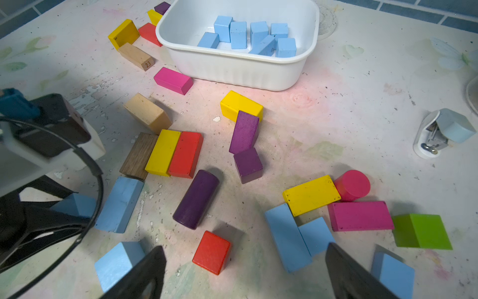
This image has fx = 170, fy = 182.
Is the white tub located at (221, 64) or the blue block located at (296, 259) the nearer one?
For the white tub located at (221, 64) versus the blue block located at (296, 259), closer to the camera is the blue block.

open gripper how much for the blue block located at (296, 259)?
The physical width of the blue block located at (296, 259) comes out to 2.9 cm.

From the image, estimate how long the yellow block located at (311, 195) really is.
The longest side of the yellow block located at (311, 195) is approximately 6.0 cm.

